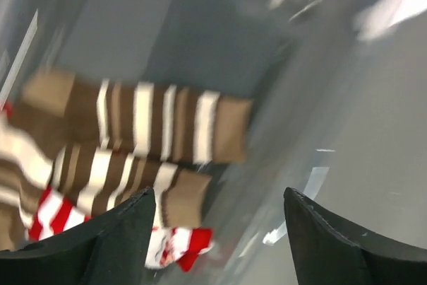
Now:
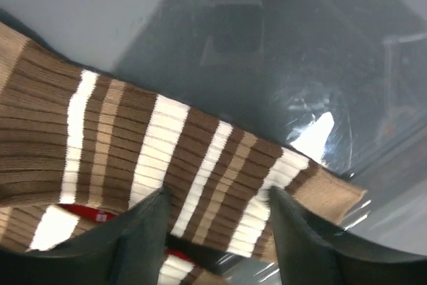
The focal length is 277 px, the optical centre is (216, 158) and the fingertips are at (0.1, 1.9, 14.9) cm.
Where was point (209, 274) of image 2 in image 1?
[186, 170]
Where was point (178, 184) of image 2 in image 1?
[158, 128]
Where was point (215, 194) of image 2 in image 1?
[178, 129]
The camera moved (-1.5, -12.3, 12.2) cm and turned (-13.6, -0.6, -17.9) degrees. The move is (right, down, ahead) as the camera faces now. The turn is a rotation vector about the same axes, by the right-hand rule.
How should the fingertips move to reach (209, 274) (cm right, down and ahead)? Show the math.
In image 1: (186, 170)
Lens distortion: small
Without the rotation = (186, 170) rotated by (13.6, 0.6, 17.9) degrees = (196, 95)
Shift in y = 95 - 274 = -179 px
Pixels from centre = 95 - 158 = -63 px
Depth = (focal length * move down - pixels from centre * move ahead) / shift = (277 * (-12.3) - (-63) * 12.2) / (-179) = (-3407.1 - (-768.6)) / (-179) = -2638.5 / (-179) = 14.7 cm
Right of the camera = (x - centre x) * depth / focal length = (209 - 216) * 14.7 / 277 = -0.4 cm
Down from the camera = (y - centre y) * depth / focal length = (274 - 158) * 14.7 / 277 = 6.2 cm
Offset = (right, down, depth) - fingertips = (-0.4, 6.2, 14.7) - (0.1, 1.9, 14.9) = (-0.5, 4.3, -0.2) cm
Would closing now pinch that exact spot? no
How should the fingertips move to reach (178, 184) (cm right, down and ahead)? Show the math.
In image 1: (158, 128)
Lens distortion: small
Without the rotation = (158, 128) rotated by (13.6, 0.6, 17.9) degrees = (181, 42)
Shift in y = 42 - 184 = -142 px
Pixels from centre = 42 - 158 = -116 px
Depth = (focal length * move down - pixels from centre * move ahead) / shift = (277 * (-12.3) - (-116) * 12.2) / (-142) = (-3407.1 - (-1415.2)) / (-142) = -1991.9 / (-142) = 14.0 cm
Right of the camera = (x - centre x) * depth / focal length = (178 - 216) * 14.0 / 277 = -1.9 cm
Down from the camera = (y - centre y) * depth / focal length = (184 - 158) * 14.0 / 277 = 1.3 cm
Offset = (right, down, depth) - fingertips = (-1.9, 1.3, 14.0) - (0.1, 1.9, 14.9) = (-2.0, -0.6, -0.9) cm
Would closing now pinch that exact spot? maybe
